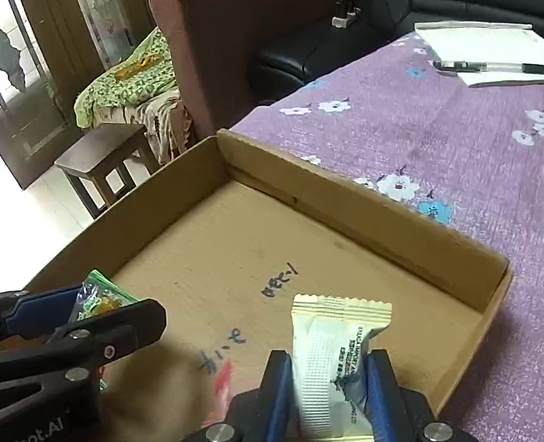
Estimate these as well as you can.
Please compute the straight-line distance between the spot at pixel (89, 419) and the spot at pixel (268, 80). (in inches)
About 49.7 inches.
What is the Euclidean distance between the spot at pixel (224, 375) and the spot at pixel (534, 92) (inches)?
About 14.5 inches.
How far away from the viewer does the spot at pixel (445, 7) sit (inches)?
About 42.1 inches.
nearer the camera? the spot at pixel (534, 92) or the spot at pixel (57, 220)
The spot at pixel (534, 92).
